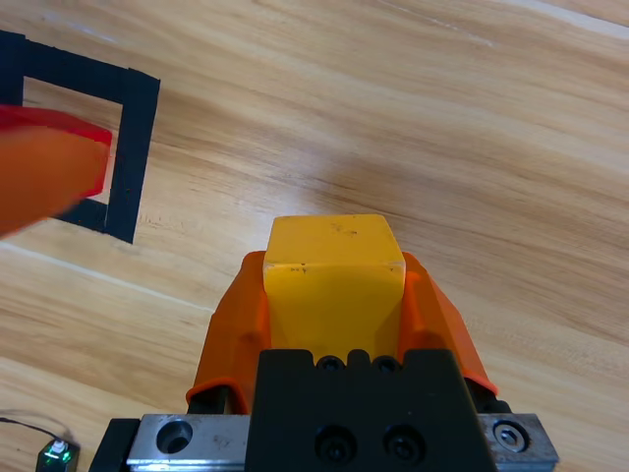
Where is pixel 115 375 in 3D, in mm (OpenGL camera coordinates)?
(-144, -94, -276)

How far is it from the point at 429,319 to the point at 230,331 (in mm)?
55

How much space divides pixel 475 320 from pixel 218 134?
0.623 ft

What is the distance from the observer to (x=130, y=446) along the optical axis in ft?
0.256

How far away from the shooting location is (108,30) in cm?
21.3

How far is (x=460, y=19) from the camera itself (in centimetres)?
19.3

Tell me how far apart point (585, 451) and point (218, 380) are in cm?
28.0

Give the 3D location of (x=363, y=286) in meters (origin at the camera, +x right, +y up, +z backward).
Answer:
(0.015, -0.013, -0.120)

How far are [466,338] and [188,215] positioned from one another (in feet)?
0.603

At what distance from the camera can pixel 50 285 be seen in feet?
0.857

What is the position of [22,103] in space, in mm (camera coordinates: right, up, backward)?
(-176, 85, -229)

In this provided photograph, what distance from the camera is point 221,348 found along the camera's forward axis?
101 millimetres

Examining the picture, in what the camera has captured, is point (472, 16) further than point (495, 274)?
No

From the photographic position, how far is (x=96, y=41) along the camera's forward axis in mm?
215

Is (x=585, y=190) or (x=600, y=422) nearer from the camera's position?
(x=585, y=190)

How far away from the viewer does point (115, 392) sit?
0.280 metres

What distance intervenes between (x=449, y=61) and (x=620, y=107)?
91 millimetres

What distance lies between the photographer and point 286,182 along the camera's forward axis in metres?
0.225

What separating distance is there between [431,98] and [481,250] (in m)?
0.090

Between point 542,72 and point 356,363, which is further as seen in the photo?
point 542,72

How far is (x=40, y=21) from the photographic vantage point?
215 mm

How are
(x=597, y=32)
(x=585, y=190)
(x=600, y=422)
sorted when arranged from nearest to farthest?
(x=597, y=32) → (x=585, y=190) → (x=600, y=422)

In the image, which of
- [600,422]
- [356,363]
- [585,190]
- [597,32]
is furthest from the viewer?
[600,422]
